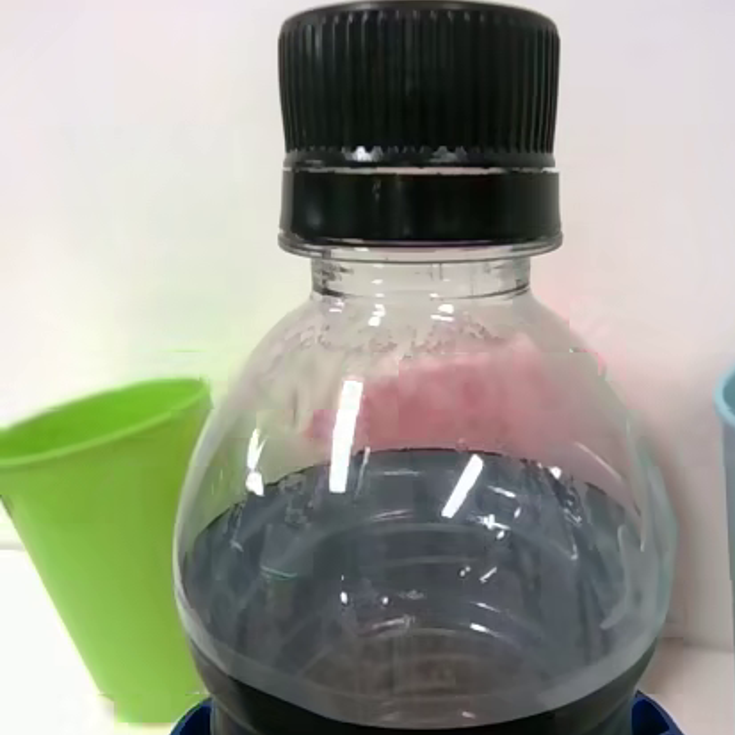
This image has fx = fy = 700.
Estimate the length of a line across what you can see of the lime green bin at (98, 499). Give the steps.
Real span ≈ 24.3 cm
Edges: (104, 694), (105, 392)
Span in pixels = √((105 - 104)² + (694 - 392)²) = 302 px
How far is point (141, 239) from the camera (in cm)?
55.0
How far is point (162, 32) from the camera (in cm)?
46.7
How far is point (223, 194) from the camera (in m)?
0.498
